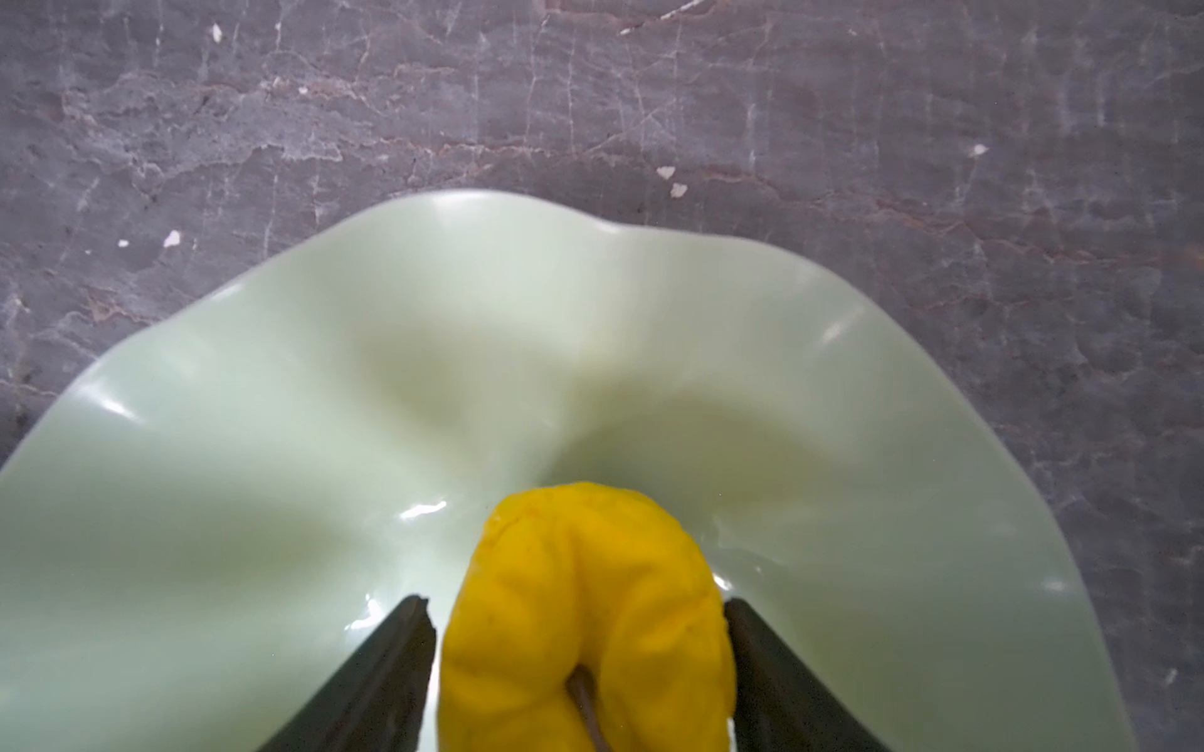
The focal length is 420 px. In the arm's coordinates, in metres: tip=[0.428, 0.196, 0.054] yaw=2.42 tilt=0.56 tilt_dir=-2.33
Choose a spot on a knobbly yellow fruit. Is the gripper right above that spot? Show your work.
Knobbly yellow fruit: pixel (587, 586)
Spot straight below the gripper: (590, 616)
Error right in the image ≈ -0.001 m
Error up in the image ≈ 0.011 m
Image right, in the arm's axes = (cos(yaw), sin(yaw)) = (cos(2.42), sin(2.42)) = (-0.751, 0.661)
Image up, in the arm's axes = (-sin(yaw), cos(yaw)) = (-0.661, -0.751)
Move = error right · image right + error up · image up = -0.001 · (-0.751, 0.661) + 0.011 · (-0.661, -0.751) = (-0.007, -0.009) m
Goal = tip + move = (0.428, 0.196) + (-0.007, -0.009) = (0.421, 0.187) m
Length of the move = √((-0.007)² + (-0.009)²) = 0.011 m
Lined up (within 0.02 m)? 0.011 < 0.02, so yes
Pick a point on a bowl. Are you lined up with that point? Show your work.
Bowl: pixel (265, 474)
Spot straight below the gripper: (590, 616)
Error right in the image ≈ -0.078 m
Error up in the image ≈ 0.028 m
Image right, in the arm's axes = (cos(yaw), sin(yaw)) = (cos(2.42), sin(2.42)) = (-0.751, 0.661)
Image up, in the arm's axes = (-sin(yaw), cos(yaw)) = (-0.661, -0.751)
Move = error right · image right + error up · image up = -0.078 · (-0.751, 0.661) + 0.028 · (-0.661, -0.751) = (0.040, -0.073) m
Goal = tip + move = (0.428, 0.196) + (0.040, -0.073) = (0.468, 0.123) m
Length of the move = √(0.040² + (-0.073)²) = 0.083 m
Lined up (within 0.02 m)? 0.083 ≥ 0.02, so no
